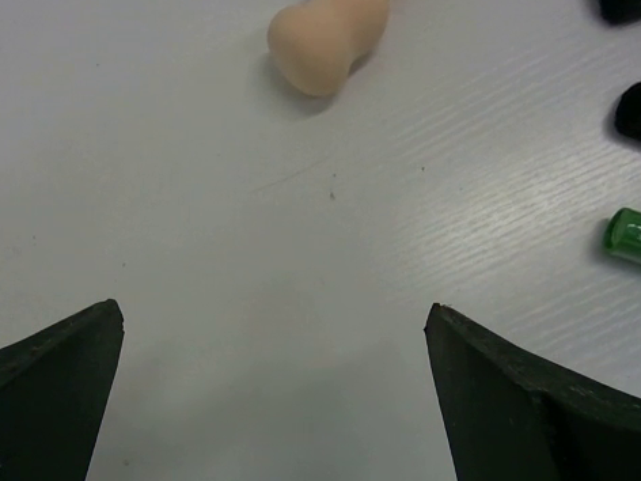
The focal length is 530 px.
Input: Of the point at <621, 443> and the point at <310, 16>, which lies nearer to the camera?
Output: point at <621, 443>
Input: How far does the camera sit from the point at <249, 277> (inches)? Just the number.
Output: 9.2
Input: How long would a straight line from the point at <155, 148> to the point at <249, 277> be (inches)? Just the number.
Output: 3.0
